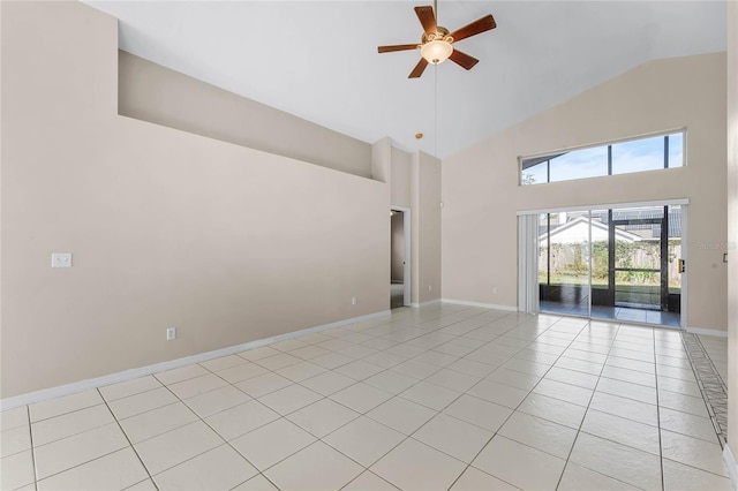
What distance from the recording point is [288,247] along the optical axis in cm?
458

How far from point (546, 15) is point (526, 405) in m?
4.46

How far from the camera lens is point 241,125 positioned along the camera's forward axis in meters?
4.34

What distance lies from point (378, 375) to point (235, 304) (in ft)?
6.75

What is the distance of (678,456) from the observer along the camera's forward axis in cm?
199

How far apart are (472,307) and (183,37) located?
22.2 feet

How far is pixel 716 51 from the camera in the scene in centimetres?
463

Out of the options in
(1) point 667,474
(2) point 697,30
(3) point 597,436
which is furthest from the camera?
(2) point 697,30

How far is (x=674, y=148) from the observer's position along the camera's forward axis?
511cm

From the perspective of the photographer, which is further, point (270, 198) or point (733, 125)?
point (270, 198)

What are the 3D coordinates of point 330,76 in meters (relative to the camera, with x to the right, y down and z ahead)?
(-0.54, -2.38, 4.31)

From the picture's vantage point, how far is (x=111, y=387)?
296 centimetres

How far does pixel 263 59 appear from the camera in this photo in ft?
12.5

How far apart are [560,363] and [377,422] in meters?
2.52

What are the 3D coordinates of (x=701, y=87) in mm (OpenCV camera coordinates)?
(5201, -2479, 4793)

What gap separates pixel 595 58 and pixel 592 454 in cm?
555

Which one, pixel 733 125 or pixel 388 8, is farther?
pixel 388 8

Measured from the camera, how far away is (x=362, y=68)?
14.1 ft

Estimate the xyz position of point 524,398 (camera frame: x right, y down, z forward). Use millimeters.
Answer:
(1399, 1378, 2766)

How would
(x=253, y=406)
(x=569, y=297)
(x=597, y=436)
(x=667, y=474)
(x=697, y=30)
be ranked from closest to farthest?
(x=667, y=474), (x=597, y=436), (x=253, y=406), (x=697, y=30), (x=569, y=297)

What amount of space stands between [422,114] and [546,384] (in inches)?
185

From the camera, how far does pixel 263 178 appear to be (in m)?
4.27

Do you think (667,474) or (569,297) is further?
(569,297)
